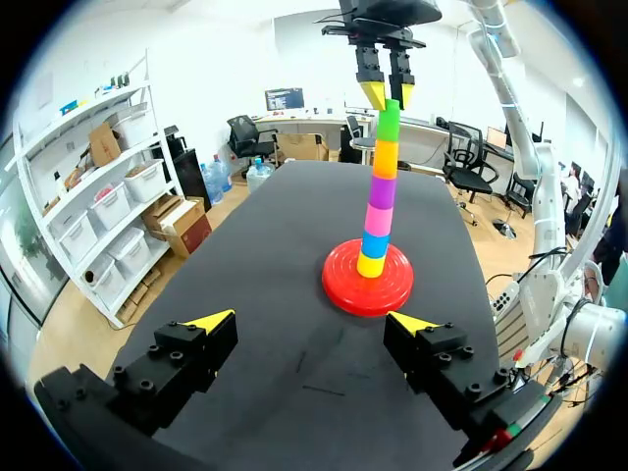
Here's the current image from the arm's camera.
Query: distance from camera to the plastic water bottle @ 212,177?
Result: 220.7 cm.
